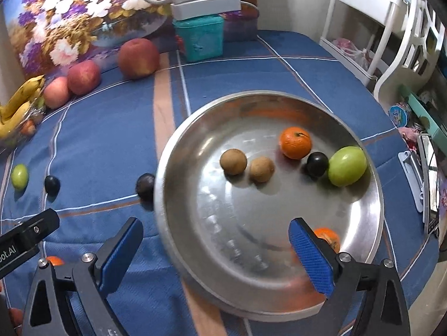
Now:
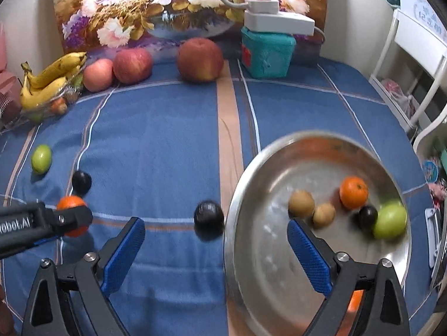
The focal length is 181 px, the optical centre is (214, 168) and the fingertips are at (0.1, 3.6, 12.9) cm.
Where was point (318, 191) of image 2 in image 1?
[256, 148]
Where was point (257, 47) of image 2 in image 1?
[188, 34]
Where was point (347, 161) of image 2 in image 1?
[285, 116]
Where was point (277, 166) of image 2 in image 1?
[204, 133]
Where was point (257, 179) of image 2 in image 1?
[182, 149]
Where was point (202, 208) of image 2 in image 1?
[140, 180]
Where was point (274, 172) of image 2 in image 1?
[203, 139]
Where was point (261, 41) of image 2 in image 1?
[190, 27]
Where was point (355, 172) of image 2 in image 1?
[297, 124]
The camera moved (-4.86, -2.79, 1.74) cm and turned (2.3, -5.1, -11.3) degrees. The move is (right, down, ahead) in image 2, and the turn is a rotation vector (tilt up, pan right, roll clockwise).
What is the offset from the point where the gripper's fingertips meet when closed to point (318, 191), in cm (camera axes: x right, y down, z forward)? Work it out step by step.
In image 1: (256, 148)
Lens distortion: too large to triangulate
Depth by eye ≈ 17.6 cm
Right of the camera ≈ 11.6 cm
Down from the camera ≈ 2.6 cm
From the fingertips = (right, down, depth) − fingertips = (11.6, 2.6, 17.6) − (0.1, 3.6, 12.9) = (11.5, -1.0, 4.7) cm
Between the fingers? no
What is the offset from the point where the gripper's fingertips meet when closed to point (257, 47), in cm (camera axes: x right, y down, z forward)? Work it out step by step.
In image 1: (188, 34)
Lens distortion: too large to triangulate
Depth by eye ≈ 23.2 cm
Right of the camera ≈ 6.7 cm
Down from the camera ≈ -18.8 cm
From the fingertips = (right, down, depth) − fingertips = (6.7, -18.8, 23.2) − (0.1, 3.6, 12.9) = (6.6, -22.4, 10.3) cm
Between the fingers? no
